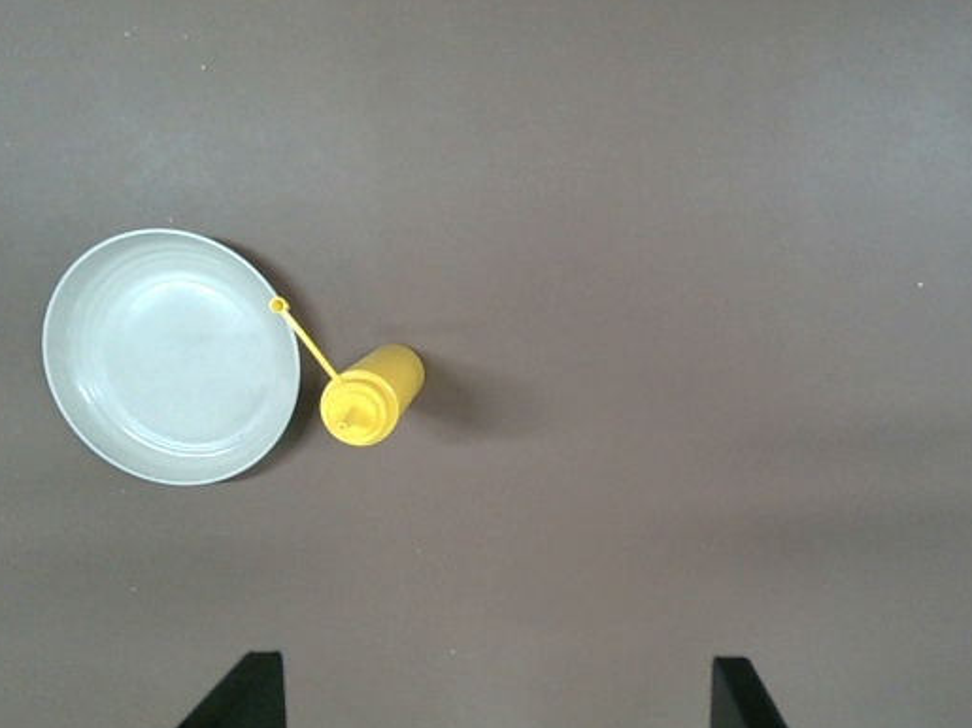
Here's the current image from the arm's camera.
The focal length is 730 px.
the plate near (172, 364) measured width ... 7.7 inches.
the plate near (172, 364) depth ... 22.7 inches.
